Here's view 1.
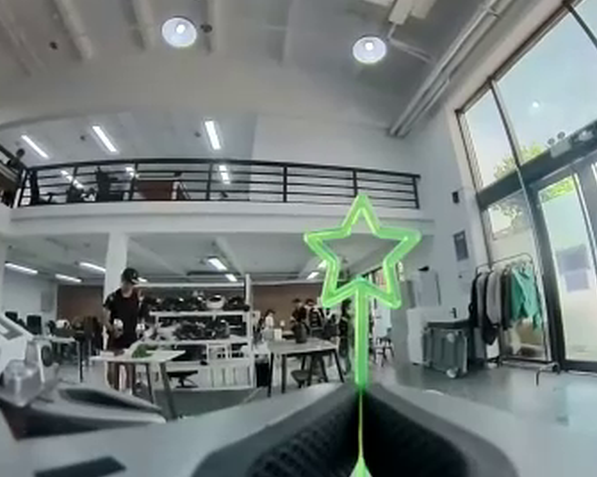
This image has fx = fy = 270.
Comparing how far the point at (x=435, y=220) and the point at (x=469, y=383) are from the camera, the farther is the point at (x=435, y=220).
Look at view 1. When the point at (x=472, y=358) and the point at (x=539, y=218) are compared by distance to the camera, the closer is the point at (x=539, y=218).
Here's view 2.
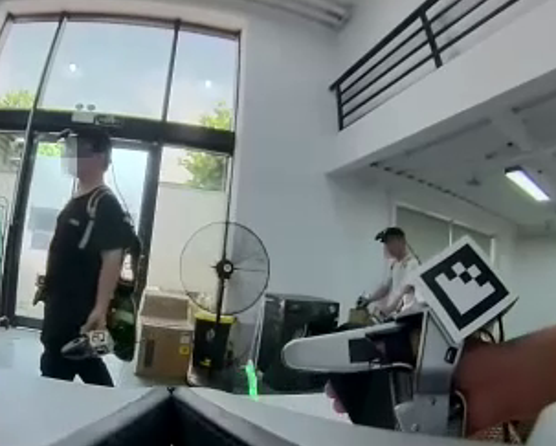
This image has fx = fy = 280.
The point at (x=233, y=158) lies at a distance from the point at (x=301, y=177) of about 0.92m.
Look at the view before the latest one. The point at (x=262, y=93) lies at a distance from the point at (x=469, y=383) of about 6.37m.
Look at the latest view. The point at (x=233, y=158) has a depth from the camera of 3.60m.
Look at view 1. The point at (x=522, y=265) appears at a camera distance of 2.54m.
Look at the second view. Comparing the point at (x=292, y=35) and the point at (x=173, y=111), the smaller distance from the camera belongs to the point at (x=173, y=111).
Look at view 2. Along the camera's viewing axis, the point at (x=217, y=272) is 2.36m out.
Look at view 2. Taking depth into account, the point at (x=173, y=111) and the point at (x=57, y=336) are 3.27m apart.
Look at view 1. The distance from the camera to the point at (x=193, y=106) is 5.32m.
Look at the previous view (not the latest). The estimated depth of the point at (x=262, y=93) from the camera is 5.44m.
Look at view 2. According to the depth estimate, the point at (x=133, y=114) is 3.15m from the camera.
